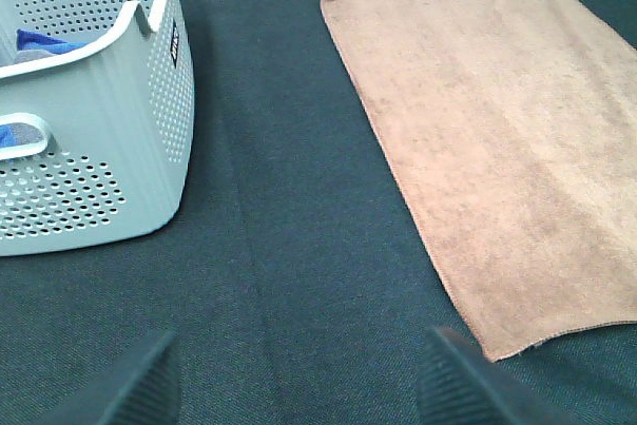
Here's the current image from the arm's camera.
The basket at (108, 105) — how much sideways and how much up or down to line up?
A. 130 mm right and 23 mm up
B. 130 mm right and 23 mm down
C. 130 mm left and 23 mm up
D. 130 mm left and 23 mm down
-> C
What's the approach distance from the fingertips to the basket?
A. 548 mm
B. 1084 mm
C. 277 mm
-> C
